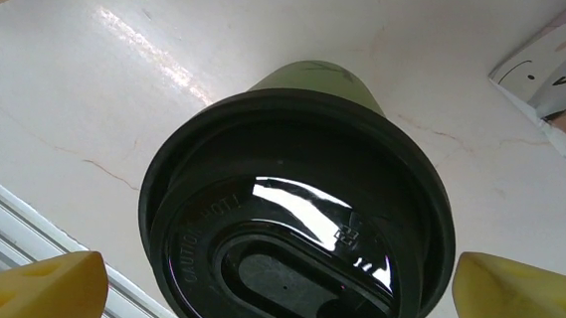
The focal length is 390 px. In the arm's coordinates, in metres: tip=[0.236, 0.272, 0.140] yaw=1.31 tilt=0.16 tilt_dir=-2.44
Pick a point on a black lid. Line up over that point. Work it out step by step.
Black lid: at (297, 227)
Going straight down, the gripper lands at: (281, 265)
Error right in the picture: about 0.003 m
Error up in the picture: about 0.011 m
Picture right, in the arm's axes = (cos(yaw), sin(yaw)) = (cos(1.31), sin(1.31)) = (0.258, 0.966)
Picture up, in the arm's axes = (-sin(yaw), cos(yaw)) = (-0.966, 0.258)
Move = error right * picture right + error up * picture up = 0.003 * (0.258, 0.966) + 0.011 * (-0.966, 0.258) = (-0.010, 0.006) m
New position = tip + move = (0.236, 0.272) + (-0.010, 0.006) = (0.226, 0.278) m
Length of the move = sqrt((-0.010)^2 + 0.006^2) = 0.012 m
Lined up already (within 0.02 m)? 0.012 < 0.02, so yes
